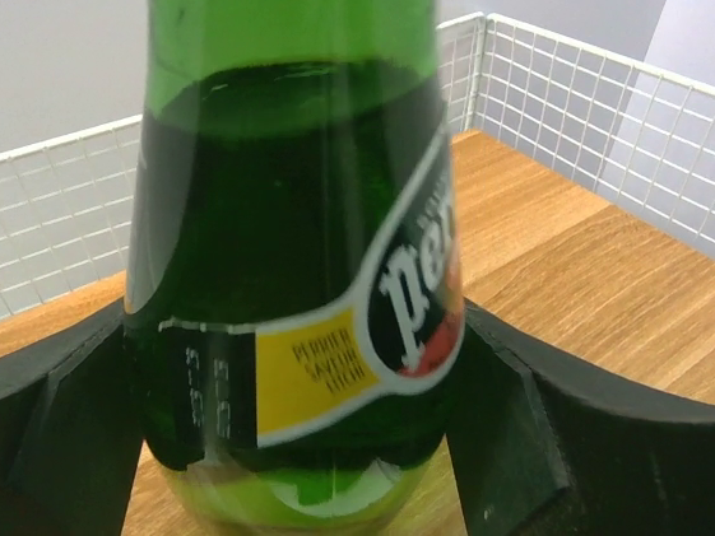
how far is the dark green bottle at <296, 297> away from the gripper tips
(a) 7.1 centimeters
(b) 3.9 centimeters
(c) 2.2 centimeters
(a) 7.1 centimeters
